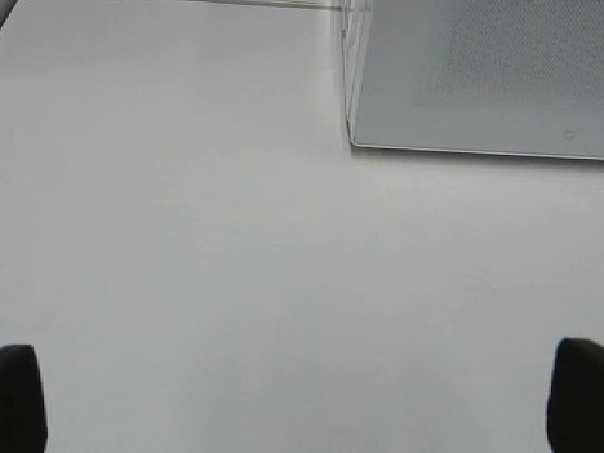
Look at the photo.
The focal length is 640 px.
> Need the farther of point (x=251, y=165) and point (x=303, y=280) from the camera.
point (x=251, y=165)
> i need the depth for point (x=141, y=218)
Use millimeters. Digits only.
467
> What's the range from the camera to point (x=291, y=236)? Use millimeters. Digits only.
460
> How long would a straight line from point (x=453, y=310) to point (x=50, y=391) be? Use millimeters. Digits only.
254
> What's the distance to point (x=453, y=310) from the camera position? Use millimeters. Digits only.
422
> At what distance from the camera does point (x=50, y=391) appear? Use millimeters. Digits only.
374
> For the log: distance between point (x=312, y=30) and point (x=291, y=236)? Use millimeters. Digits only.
273
